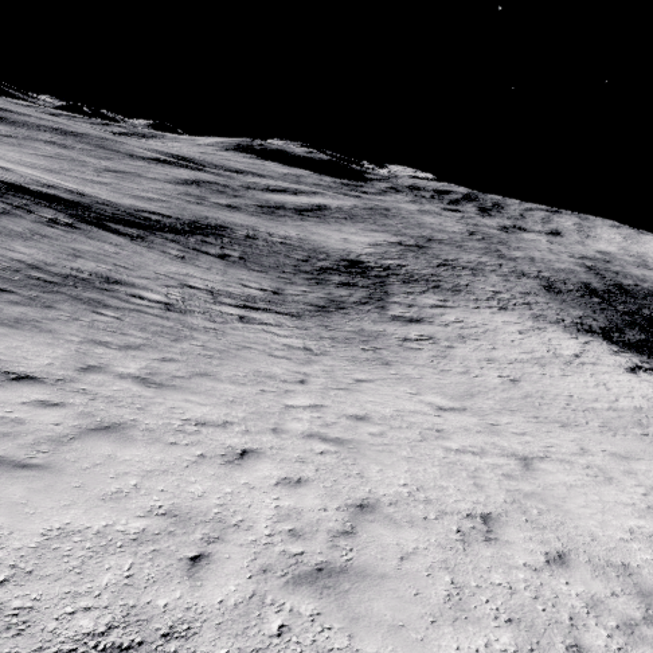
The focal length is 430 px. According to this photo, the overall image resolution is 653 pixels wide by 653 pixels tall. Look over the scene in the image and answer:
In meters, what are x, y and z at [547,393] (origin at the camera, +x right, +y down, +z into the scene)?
(9.49, 2.79, 18.60)

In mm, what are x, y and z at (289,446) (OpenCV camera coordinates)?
(-687, 2218, 8152)

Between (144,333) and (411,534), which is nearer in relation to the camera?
(411,534)

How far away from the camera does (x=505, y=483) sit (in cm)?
912

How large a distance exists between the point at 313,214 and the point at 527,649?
63535 mm

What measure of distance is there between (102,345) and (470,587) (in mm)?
9323

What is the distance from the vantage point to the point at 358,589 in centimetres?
484

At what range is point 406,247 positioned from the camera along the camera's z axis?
55608mm

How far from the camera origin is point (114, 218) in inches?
1147

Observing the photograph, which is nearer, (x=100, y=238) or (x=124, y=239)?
(x=100, y=238)

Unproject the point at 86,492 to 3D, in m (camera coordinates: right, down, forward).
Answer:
(-2.80, 1.92, 5.13)

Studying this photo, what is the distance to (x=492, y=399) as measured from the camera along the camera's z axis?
1632 centimetres

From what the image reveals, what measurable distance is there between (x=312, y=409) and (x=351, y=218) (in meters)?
60.5

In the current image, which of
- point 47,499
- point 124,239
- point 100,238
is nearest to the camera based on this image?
point 47,499

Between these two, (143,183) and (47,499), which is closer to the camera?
(47,499)

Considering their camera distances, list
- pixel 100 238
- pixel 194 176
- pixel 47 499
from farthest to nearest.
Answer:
pixel 194 176, pixel 100 238, pixel 47 499

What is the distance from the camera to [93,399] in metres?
7.64

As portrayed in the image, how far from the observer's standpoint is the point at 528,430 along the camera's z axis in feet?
44.0

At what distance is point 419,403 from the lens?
44.9 feet

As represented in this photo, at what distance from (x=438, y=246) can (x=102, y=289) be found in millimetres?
51554

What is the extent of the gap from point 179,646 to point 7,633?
125 cm

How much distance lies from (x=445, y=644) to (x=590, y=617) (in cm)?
235

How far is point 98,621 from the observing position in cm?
361
